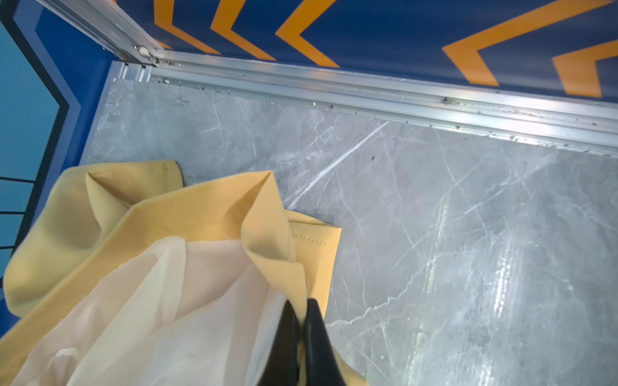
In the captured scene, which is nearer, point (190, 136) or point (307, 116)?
point (307, 116)

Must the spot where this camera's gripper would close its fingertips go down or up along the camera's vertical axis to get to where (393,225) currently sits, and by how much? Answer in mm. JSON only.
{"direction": "up", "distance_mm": 19}

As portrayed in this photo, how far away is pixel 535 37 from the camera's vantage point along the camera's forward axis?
0.167 metres

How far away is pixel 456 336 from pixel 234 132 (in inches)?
10.12

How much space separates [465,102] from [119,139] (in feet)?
1.289

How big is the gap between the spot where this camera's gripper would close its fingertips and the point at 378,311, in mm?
117

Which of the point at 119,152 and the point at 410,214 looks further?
the point at 119,152

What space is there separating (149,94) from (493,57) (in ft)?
1.170

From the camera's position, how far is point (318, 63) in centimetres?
26.4

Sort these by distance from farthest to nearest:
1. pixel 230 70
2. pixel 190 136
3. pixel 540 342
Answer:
pixel 230 70 → pixel 190 136 → pixel 540 342

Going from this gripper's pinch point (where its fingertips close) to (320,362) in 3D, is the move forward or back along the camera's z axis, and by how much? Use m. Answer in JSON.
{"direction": "back", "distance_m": 0.032}

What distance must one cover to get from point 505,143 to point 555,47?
0.253 ft

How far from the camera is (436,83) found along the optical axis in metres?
0.239

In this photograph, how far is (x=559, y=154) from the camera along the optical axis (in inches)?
6.63

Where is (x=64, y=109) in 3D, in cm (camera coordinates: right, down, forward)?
(-29.4, -9.0, 26.9)

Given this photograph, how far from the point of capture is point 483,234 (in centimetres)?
17.2

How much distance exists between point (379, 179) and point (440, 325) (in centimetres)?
11.8

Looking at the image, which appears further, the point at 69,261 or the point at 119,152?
the point at 119,152

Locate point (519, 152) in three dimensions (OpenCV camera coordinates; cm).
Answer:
(17.5, -2.6, 17.4)

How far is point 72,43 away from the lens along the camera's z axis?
0.263 metres

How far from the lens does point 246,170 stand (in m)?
0.220

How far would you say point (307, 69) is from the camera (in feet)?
0.906

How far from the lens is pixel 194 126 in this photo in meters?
0.239

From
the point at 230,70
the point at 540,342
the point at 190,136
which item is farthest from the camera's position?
the point at 230,70

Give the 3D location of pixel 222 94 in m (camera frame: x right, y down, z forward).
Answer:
(-0.086, -0.094, 0.236)

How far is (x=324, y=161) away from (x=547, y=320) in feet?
0.655

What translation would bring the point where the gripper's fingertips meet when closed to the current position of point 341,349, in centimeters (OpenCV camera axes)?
(3.5, 7.8, 8.8)
